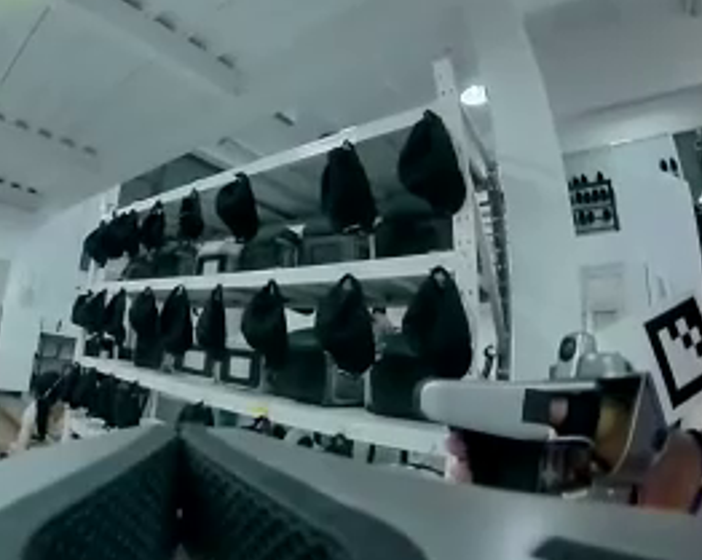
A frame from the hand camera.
In three-dimensional space, how far apart are point x=464, y=395 and point x=186, y=124 (centimetres)? Return JSON. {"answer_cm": 302}
Depth check: which is nearer the camera, point x=46, y=344 or point x=464, y=395? Return JSON. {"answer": "point x=464, y=395"}
What's the depth to point x=199, y=250 (centimetres)? Return JSON. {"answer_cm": 187}
Tell me if point x=392, y=137 is farther away than point x=162, y=52. Return JSON. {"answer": false}
For this photo, is point x=186, y=124 or point x=459, y=196 closer to the camera? Return JSON. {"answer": "point x=459, y=196"}
